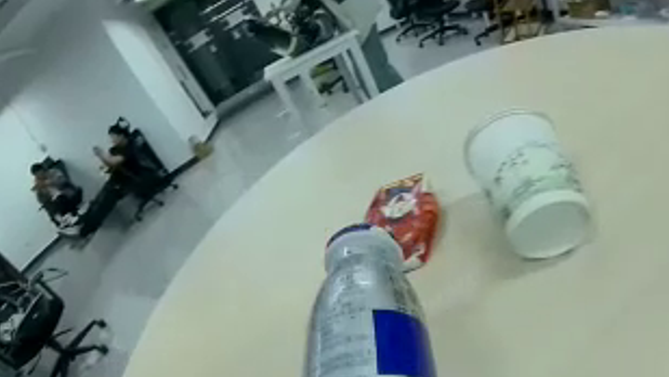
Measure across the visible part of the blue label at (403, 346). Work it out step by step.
Physical size ≈ 1.8 cm
Endpoints: (403, 313), (403, 375)
Apparent size = 375 − 313 = 62 px
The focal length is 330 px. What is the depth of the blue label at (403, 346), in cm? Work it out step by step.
Distance from the camera = focal length × physical size ÷ apparent size = 330 × 1.8 ÷ 62 = 9.6 cm
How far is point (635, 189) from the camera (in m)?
0.213
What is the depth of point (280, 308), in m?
0.281
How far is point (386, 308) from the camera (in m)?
0.097
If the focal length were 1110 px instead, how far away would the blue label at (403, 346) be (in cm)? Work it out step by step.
Distance from the camera = focal length × physical size ÷ apparent size = 1110 × 1.8 ÷ 62 = 32.2 cm
